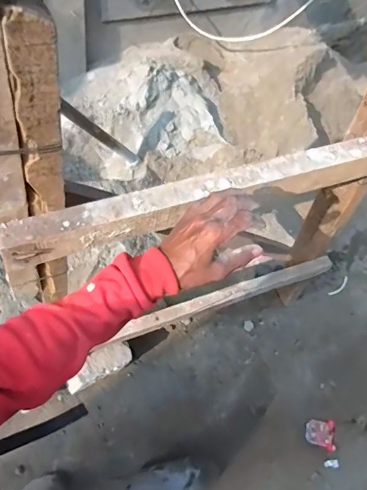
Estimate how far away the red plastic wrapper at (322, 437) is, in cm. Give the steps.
Edge pixels: (329, 420), (329, 451)
Physical span ~ 11.2 cm
Span in the image = 451 - 420 = 31 px
Focal length ~ 360 px
Depth = focal length * physical span / span in the image = 360 * 11.2 / 31 = 130.1 cm
